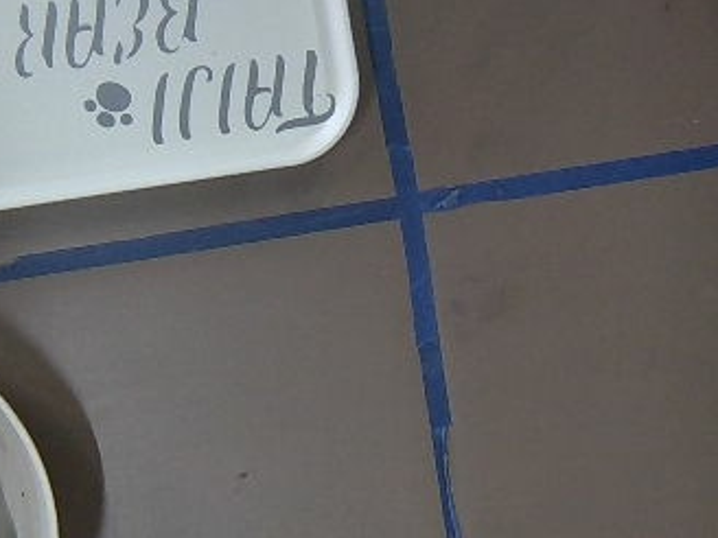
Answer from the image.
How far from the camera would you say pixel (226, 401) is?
Pixel (226, 401) sits about 45.8 centimetres away.
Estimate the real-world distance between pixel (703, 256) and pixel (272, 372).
Estimated: 19.9 centimetres.
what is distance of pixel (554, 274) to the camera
44.4 centimetres, roughly.
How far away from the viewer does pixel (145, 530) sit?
Depth: 46.5 centimetres.
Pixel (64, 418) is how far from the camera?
46.3 centimetres from the camera.
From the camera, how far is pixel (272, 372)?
I'd estimate 45.5 centimetres.
